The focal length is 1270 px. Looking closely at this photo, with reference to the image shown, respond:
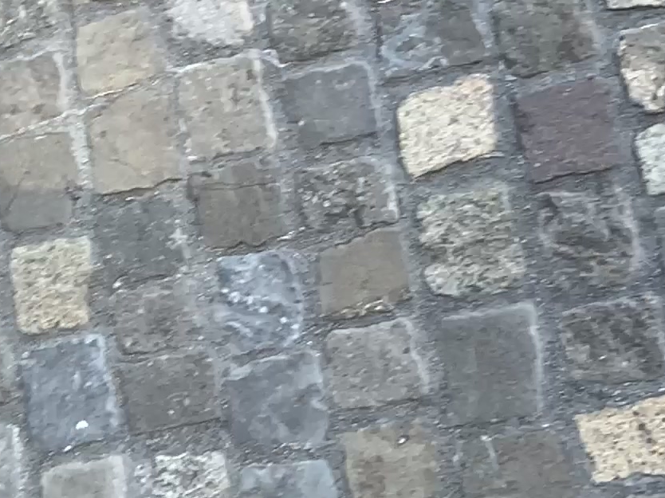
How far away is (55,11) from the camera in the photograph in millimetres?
1356

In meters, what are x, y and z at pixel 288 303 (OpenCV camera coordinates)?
(-0.04, 0.05, 1.24)

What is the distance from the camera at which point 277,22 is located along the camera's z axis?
50.9 inches

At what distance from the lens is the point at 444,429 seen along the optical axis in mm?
1186

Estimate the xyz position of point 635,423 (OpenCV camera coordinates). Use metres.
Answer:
(0.27, 0.16, 1.15)

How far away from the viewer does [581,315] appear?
3.86ft

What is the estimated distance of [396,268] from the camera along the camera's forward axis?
1.22 meters

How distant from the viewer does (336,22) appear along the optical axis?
128 cm

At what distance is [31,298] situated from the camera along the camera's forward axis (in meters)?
1.30

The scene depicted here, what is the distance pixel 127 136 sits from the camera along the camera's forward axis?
1.31 m

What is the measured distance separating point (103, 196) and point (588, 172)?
19.1 inches

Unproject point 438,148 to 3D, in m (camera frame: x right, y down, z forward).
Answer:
(0.10, -0.10, 1.23)

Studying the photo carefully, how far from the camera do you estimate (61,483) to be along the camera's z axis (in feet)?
4.12
